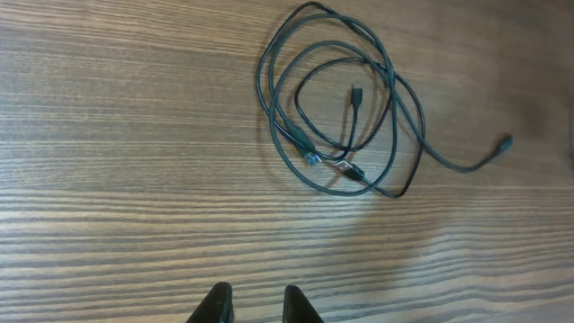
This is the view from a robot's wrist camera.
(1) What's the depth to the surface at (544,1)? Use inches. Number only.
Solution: 21.4
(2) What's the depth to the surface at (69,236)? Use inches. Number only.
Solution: 10.0
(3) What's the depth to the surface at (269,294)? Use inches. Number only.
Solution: 12.3
